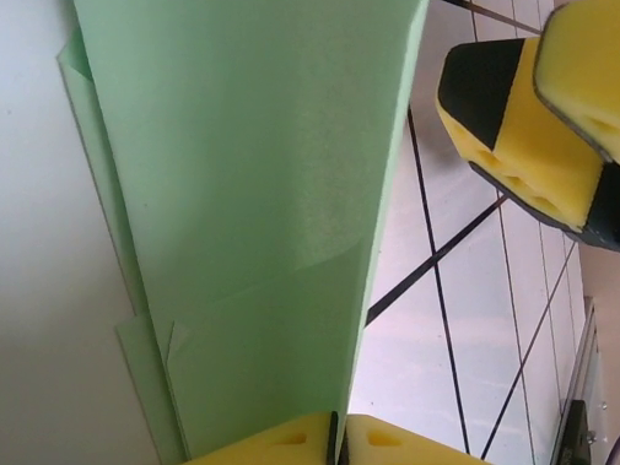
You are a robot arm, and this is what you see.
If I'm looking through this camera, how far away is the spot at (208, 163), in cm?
7.4 cm
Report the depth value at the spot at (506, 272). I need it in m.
0.263 m
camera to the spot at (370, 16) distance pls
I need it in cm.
6.0 cm
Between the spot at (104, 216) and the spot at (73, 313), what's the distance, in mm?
16 mm
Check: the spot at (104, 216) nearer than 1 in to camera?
no
